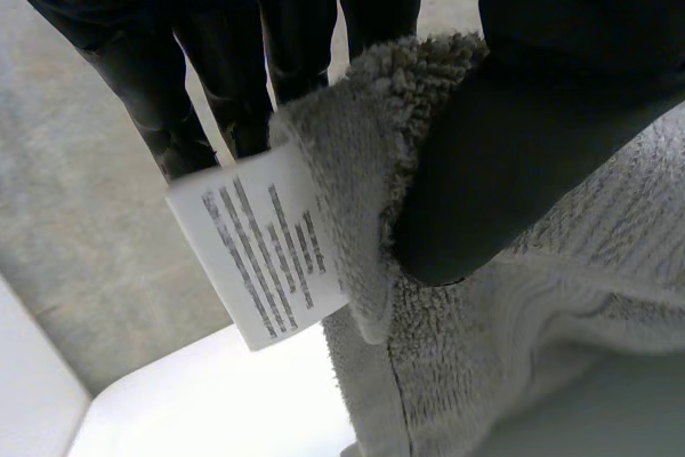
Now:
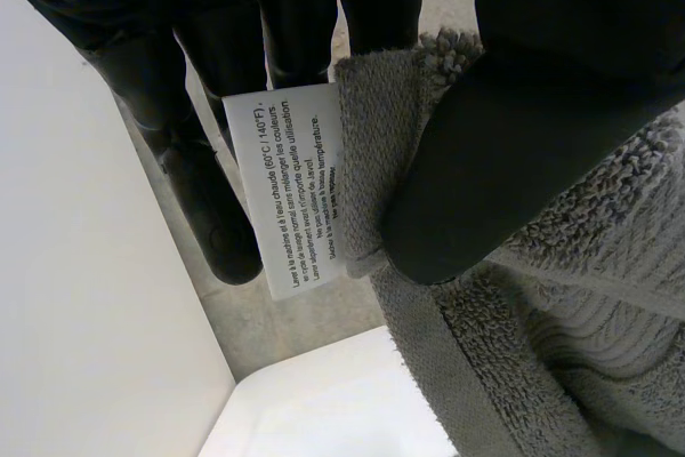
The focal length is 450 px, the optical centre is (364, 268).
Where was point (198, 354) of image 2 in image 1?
[39, 381]
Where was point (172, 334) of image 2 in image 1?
[2, 368]
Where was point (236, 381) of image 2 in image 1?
[92, 396]
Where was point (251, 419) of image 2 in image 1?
[109, 440]
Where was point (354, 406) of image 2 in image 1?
[211, 414]
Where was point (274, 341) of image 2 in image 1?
[129, 349]
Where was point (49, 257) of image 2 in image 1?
out of view
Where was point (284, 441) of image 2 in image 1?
out of view
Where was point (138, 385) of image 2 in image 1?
out of view
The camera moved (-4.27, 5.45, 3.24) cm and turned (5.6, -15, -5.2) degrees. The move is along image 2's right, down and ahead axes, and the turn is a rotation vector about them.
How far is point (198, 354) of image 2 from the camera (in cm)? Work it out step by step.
In image 1: (39, 381)
Lens distortion: small
Corrected for the turn = (39, 381) rotated by (-5.6, 15, 5.2) degrees = (178, 388)
Disparity in y = 388 - 354 = 34 px
Pixels from centre = 388 - 268 = 120 px
Depth = (focal length · move down - pixels from centre · move ahead) / disparity = (450 · 5.45 - 120 · 3.24) / 34 = (2452.5 - 388.8) / 34 = 2063.7 / 34 = 60.7 cm
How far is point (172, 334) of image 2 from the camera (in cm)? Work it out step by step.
In image 1: (2, 368)
Lens distortion: small
Corrected for the turn = (2, 368) rotated by (-5.6, 15, 5.2) degrees = (152, 372)
Disparity in y = 372 - 334 = 38 px
Pixels from centre = 372 - 268 = 104 px
Depth = (focal length · move down - pixels from centre · move ahead) / disparity = (450 · 5.45 - 104 · 3.24) / 38 = (2452.5 - 336.96) / 38 = 2115.54 / 38 = 55.7 cm
